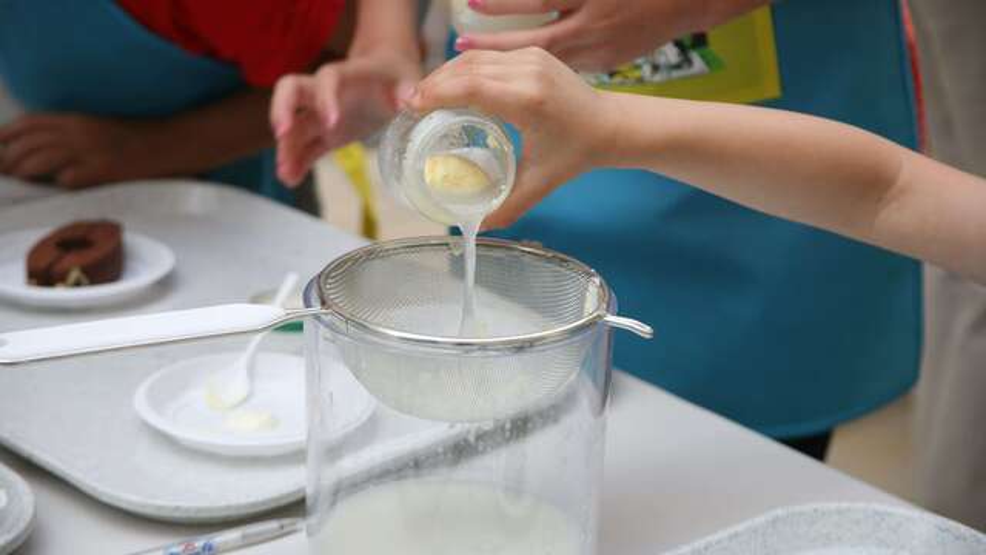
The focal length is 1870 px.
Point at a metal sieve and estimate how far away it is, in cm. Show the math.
Location: (425, 318)
Opposite edges: (318, 318), (650, 333)
Apparent span = sqrt((650 - 318)^2 + (333 - 318)^2) = 332 px
Real span: about 20.0 cm
Depth = focal length * real span / apparent span = 1870 * 20.0 / 332 = 112.7 cm
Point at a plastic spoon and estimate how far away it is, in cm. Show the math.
Location: (242, 367)
Opposite edges: (217, 409), (295, 273)
Apparent span = sqrt((295 - 217)^2 + (409 - 273)^2) = 157 px
Real span: about 11.1 cm
Depth = focal length * real span / apparent span = 1870 * 11.1 / 157 = 132.2 cm
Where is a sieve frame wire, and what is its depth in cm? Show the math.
Location: (461, 341)
Opposite edges: (316, 289), (609, 304)
Apparent span = sqrt((609 - 316)^2 + (304 - 289)^2) = 293 px
Real span: about 17.0 cm
Depth = focal length * real span / apparent span = 1870 * 17.0 / 293 = 108.5 cm
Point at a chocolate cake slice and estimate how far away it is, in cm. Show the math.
Location: (77, 255)
Opposite edges: (28, 269), (122, 242)
Apparent span = sqrt((122 - 28)^2 + (269 - 242)^2) = 98 px
Real span: about 8.0 cm
Depth = focal length * real span / apparent span = 1870 * 8.0 / 98 = 152.7 cm
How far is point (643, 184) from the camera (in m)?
1.568
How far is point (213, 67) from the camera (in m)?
1.929
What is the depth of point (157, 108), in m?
1.958
